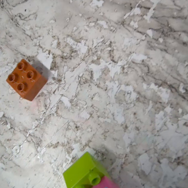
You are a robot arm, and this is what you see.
open gripper how much for the orange brick located at column 27, row 79, in centimetres? No need to be exact. Digits only.
4
How far away does the green brick located at column 84, row 168 sit from the point where this was shot, in centimetres? No need to be exact. Digits only.
16
In this picture, how far from the camera is the orange brick located at column 27, row 79, in centimetres? No need to be exact. Digits only.
21
